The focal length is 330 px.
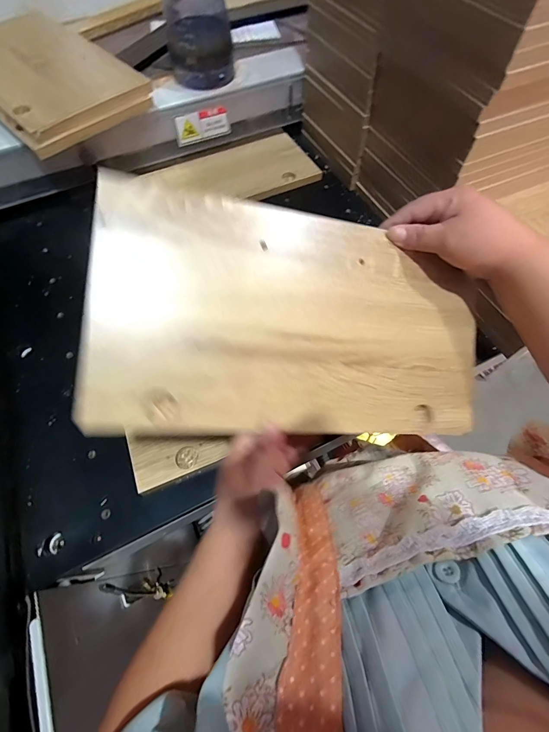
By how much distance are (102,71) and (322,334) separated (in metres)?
0.57

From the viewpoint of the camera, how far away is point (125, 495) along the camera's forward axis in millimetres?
394

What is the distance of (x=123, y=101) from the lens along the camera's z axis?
1.680ft

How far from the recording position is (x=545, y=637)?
15.1 centimetres

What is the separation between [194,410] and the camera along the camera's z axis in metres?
0.28

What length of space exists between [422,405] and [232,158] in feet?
1.91

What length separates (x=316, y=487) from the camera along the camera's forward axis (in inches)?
10.46

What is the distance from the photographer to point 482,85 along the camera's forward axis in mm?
336

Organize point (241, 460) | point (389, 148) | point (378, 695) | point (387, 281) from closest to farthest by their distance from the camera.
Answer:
1. point (378, 695)
2. point (241, 460)
3. point (387, 281)
4. point (389, 148)

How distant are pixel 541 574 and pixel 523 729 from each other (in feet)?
0.20

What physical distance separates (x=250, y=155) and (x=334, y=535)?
679mm

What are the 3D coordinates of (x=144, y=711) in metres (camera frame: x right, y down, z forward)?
(-0.088, 0.234, 0.226)

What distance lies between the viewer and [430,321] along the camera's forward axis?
1.107 ft

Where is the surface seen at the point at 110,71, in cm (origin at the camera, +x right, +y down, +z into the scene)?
(-25.2, -45.3, 51.4)

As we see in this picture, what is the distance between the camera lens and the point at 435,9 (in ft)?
1.14

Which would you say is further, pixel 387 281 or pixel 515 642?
pixel 387 281

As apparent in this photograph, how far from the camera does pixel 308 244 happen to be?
0.30m

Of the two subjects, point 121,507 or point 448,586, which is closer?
point 448,586

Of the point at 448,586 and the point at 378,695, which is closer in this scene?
the point at 378,695

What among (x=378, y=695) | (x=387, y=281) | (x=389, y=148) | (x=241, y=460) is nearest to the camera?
(x=378, y=695)

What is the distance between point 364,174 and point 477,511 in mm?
558

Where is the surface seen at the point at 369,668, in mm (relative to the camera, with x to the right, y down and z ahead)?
(44, 139, 153)

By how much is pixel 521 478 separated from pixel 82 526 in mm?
415
